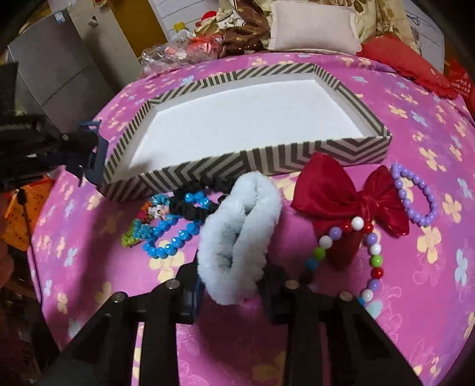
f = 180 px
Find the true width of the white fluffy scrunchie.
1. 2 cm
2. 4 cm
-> 2
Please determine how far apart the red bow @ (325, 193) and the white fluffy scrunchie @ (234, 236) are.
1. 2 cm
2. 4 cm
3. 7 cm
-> 3
